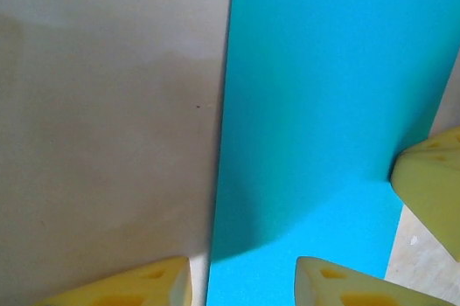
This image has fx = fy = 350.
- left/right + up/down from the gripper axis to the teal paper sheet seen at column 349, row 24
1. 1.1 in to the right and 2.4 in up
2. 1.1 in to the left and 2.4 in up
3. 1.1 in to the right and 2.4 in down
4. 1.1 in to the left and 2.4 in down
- 1.
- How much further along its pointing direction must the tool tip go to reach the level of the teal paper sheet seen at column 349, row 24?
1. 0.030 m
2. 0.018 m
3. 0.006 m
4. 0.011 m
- 1.
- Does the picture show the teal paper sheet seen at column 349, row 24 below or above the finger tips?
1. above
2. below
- 1.
